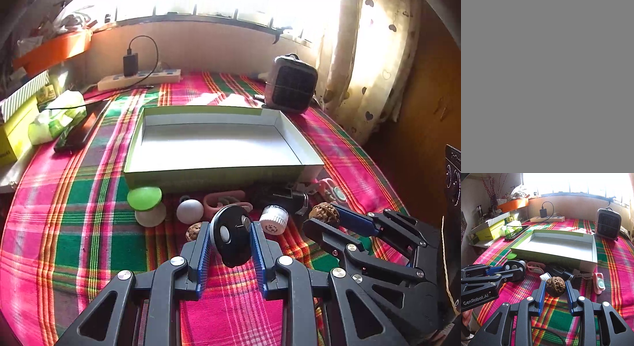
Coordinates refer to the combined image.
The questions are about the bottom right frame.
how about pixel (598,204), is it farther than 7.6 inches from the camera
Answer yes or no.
yes
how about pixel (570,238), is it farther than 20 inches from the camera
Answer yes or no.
no
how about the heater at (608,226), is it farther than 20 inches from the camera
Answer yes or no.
no
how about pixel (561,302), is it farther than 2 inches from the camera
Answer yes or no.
yes
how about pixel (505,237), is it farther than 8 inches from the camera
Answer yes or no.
yes
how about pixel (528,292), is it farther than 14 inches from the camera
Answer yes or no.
no
